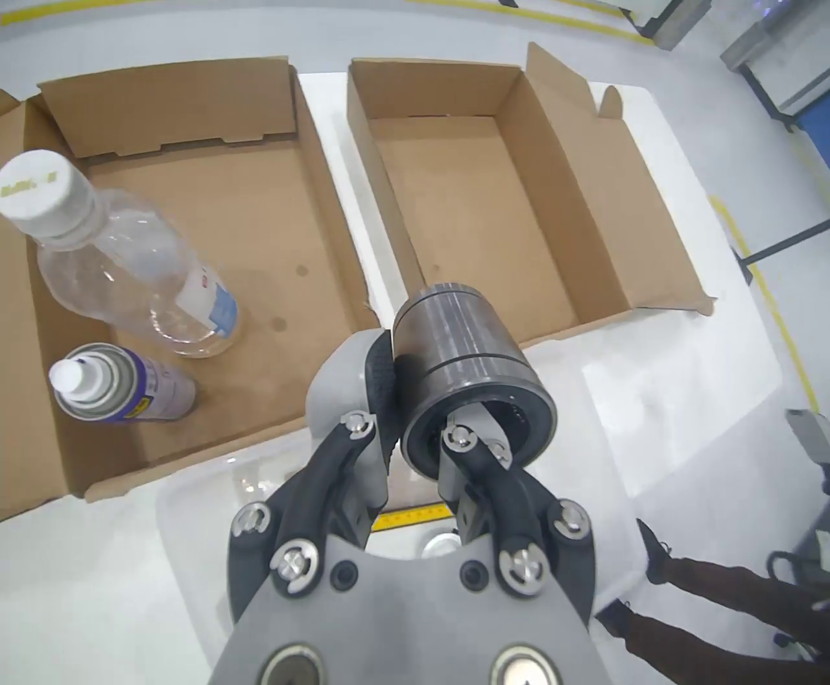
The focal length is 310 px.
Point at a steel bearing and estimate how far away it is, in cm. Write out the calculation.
Location: (464, 344)
Endpoints: (395, 388), (531, 367)
Span in the image = √((531 − 395)² + (388 − 367)²) = 138 px
Physical span ≈ 5.0 cm
Distance = focal length × physical span / span in the image = 310 × 5.0 / 138 = 11.2 cm
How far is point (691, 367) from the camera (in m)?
0.416
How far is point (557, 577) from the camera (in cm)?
6.2
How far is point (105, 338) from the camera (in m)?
0.240
